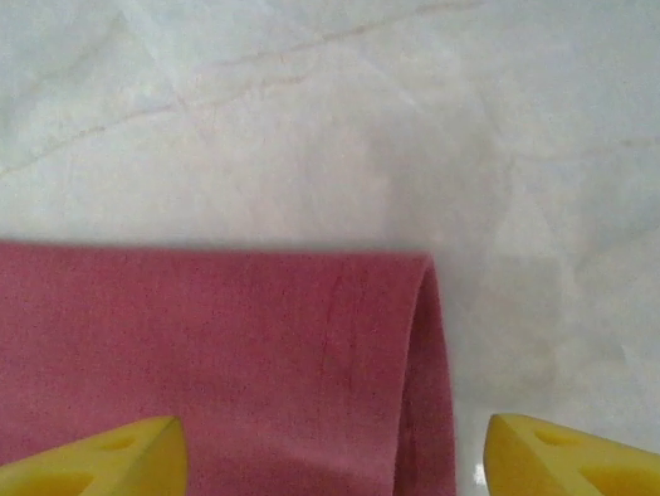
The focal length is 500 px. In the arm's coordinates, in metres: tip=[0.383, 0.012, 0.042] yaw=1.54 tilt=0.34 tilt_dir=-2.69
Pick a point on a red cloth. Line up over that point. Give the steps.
Red cloth: pixel (299, 364)
Spot straight below the gripper: (346, 398)
Error right in the image ~ -0.011 m
Error up in the image ~ 0.007 m
Image right, in the arm's axes = (cos(yaw), sin(yaw)) = (cos(1.54), sin(1.54)) = (0.031, 1.000)
Image up, in the arm's axes = (-sin(yaw), cos(yaw)) = (-1.000, 0.031)
Move = error right * image right + error up * image up = -0.011 * (0.031, 1.000) + 0.007 * (-1.000, 0.031) = (-0.007, -0.011) m
Goal = tip + move = (0.383, 0.012) + (-0.007, -0.011) = (0.376, 0.001) m
Distance to move = sqrt((-0.007)**2 + (-0.011)**2) = 0.013 m
Already lined up (within 0.02 m)? 0.013 < 0.02, so yes
